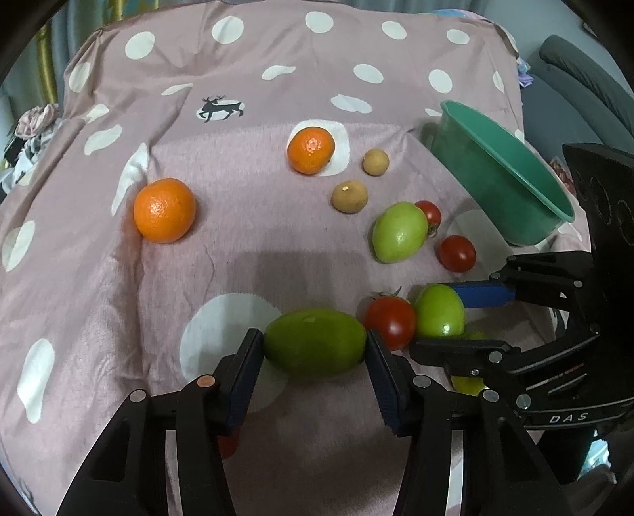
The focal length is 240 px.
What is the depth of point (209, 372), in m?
0.116
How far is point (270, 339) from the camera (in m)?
0.109
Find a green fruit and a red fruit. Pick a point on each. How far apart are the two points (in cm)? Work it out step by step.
Green fruit: pixel (399, 233), depth ≈ 15.1 cm
Red fruit: pixel (456, 253), depth ≈ 16.0 cm
Offset in the image plane ≈ 5.2 cm
Depth offset = 16.0 - 15.1 = 0.9 cm
Straight-line distance = sqrt(offset in the image plane^2 + depth offset^2) = sqrt(5.2^2 + 0.9^2) = 5.3 cm
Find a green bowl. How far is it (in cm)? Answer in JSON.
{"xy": [511, 185], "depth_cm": 14.4}
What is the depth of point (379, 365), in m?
0.091
